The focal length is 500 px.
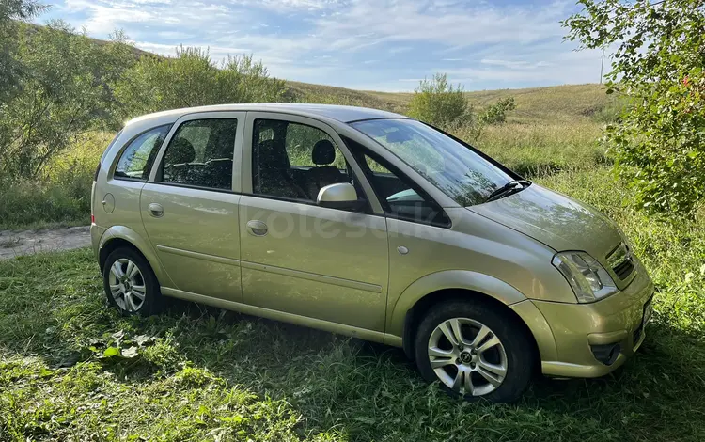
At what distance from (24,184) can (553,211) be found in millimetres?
11300

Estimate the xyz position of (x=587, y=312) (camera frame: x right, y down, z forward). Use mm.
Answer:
(1273, 496, 2727)

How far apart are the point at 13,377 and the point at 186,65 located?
60.4 ft

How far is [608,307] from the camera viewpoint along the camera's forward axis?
110 inches

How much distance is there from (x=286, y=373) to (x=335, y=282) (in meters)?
0.76

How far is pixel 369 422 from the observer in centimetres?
291

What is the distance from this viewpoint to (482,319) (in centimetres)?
291

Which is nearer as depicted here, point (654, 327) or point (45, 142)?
point (654, 327)

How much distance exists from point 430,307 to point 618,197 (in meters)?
5.54

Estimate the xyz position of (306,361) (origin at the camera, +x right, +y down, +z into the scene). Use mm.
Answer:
(-330, 1018, 3654)

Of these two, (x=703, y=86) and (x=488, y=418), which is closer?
(x=488, y=418)

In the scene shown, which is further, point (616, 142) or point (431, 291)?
point (616, 142)

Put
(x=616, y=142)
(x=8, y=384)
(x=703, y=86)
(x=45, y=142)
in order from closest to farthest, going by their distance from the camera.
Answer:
1. (x=8, y=384)
2. (x=703, y=86)
3. (x=616, y=142)
4. (x=45, y=142)

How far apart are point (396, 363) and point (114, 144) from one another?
315 centimetres

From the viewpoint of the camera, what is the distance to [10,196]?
9836 millimetres

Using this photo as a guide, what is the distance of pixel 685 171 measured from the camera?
15.2 feet

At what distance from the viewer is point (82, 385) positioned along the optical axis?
3.41 meters

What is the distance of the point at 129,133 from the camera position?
4.49 m

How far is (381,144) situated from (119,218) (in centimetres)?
242

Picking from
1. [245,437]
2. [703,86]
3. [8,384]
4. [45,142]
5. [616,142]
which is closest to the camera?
[245,437]

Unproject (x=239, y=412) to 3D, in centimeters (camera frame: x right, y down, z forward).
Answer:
(-69, 116, 305)

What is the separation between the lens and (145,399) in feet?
10.6

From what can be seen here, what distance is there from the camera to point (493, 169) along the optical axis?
12.9 feet
